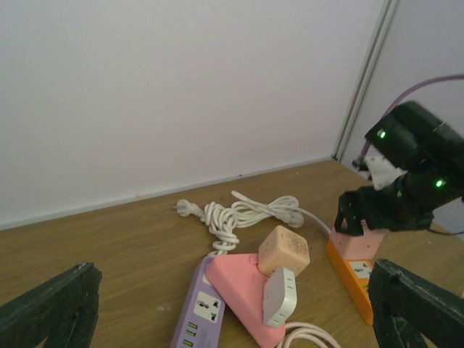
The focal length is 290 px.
Suppose the white adapter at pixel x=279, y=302 gets towed away from the purple power strip. Which side of the white adapter is at the front, right or left?
Right
With x increasing toward the image's left edge, which of the purple power strip or the white adapter has the smaller x?
The white adapter
